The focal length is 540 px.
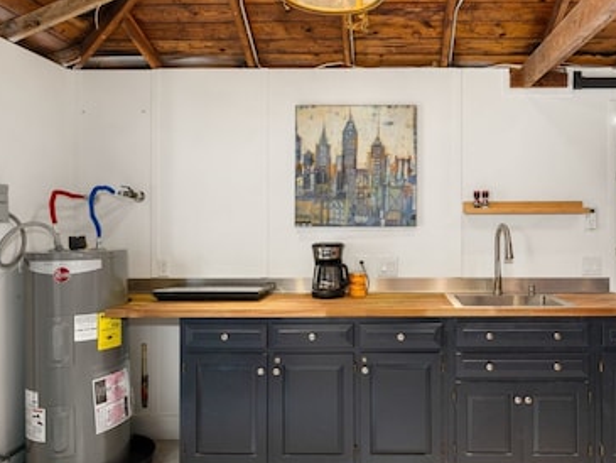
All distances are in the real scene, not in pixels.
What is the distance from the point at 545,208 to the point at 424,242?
2.84 feet

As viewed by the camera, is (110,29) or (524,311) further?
(110,29)

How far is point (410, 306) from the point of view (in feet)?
9.99

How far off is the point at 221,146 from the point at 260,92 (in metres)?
0.47

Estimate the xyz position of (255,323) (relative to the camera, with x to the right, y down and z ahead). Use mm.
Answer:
(-282, 531, 3171)

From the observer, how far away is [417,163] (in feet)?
12.1

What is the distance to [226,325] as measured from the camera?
320cm

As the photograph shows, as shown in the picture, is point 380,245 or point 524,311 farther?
point 380,245

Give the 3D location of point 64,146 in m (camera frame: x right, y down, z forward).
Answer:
(-1.63, -0.58, 4.00)

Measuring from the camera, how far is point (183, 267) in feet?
13.0

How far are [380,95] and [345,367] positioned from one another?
1888 mm

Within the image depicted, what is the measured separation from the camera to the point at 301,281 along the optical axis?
3835 millimetres

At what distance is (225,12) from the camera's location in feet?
11.8

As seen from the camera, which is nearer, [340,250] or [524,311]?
[524,311]

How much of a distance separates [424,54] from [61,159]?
8.45 feet

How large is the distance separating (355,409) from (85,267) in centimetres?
172

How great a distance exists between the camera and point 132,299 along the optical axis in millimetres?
3688

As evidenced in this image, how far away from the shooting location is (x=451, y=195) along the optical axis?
367cm

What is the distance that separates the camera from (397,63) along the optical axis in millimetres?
3742

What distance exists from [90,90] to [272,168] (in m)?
1.39

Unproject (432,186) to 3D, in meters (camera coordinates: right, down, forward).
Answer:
(0.89, -0.32, 3.69)
